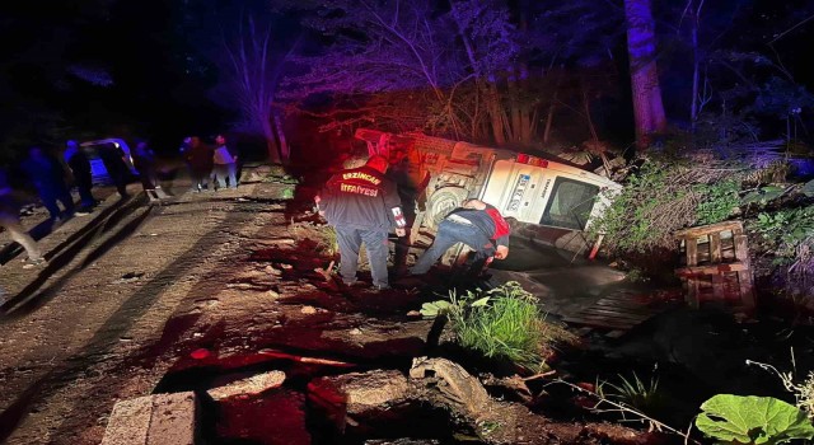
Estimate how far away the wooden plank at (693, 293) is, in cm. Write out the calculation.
Endpoints: (692, 278), (692, 307)
True span ≈ 38.2 cm
Span in the image = 307 - 278 = 29 px
Focal length ≈ 470 px
Depth = focal length * true span / span in the image = 470 * 38.2 / 29 = 619.1 cm
